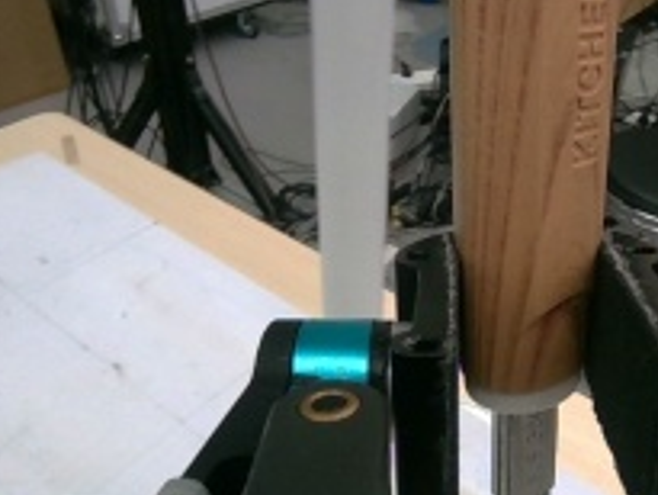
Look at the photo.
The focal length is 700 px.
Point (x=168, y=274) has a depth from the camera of 62.1 cm.
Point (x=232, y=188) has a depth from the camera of 190.7 cm.
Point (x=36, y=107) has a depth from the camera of 224.0 cm.
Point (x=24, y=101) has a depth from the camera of 222.7 cm.
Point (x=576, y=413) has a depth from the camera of 47.0 cm.
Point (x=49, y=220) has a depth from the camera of 68.8 cm.
